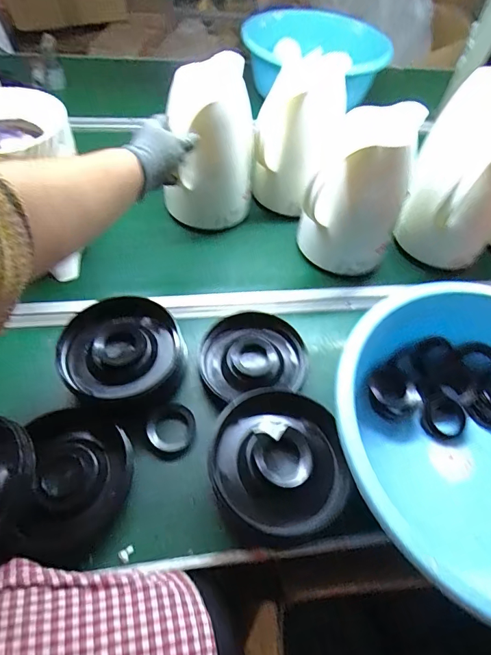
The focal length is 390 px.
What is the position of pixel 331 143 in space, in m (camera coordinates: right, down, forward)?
(0.147, -0.313, 0.652)

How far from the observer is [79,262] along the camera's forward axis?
0.650 m

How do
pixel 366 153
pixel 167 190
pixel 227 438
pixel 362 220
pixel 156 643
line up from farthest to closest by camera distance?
pixel 167 190 → pixel 362 220 → pixel 366 153 → pixel 227 438 → pixel 156 643

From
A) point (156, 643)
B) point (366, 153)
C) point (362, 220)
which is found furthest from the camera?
point (362, 220)

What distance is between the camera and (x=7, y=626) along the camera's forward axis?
0.344 meters

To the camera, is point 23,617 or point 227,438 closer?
point 23,617

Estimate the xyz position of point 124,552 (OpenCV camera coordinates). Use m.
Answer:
(-0.133, 0.247, 0.438)

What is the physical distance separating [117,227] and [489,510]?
68.3 centimetres

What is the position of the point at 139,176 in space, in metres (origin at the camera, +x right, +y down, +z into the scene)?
(-0.121, -0.172, 0.442)

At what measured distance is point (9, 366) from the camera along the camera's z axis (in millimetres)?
552

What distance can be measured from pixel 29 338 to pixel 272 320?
1.177ft

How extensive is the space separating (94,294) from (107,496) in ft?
1.018

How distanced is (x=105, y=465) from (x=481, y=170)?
64.2 centimetres

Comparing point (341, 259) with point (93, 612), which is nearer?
point (93, 612)

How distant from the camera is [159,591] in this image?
1.245ft

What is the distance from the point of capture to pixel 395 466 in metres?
0.519

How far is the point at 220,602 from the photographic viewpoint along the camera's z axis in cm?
54.6

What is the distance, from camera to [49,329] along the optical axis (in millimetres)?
592

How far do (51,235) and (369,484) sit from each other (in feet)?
1.465

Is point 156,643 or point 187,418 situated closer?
point 156,643

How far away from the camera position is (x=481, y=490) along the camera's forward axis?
501mm

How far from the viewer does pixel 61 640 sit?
338 millimetres

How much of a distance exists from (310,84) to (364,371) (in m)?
0.444
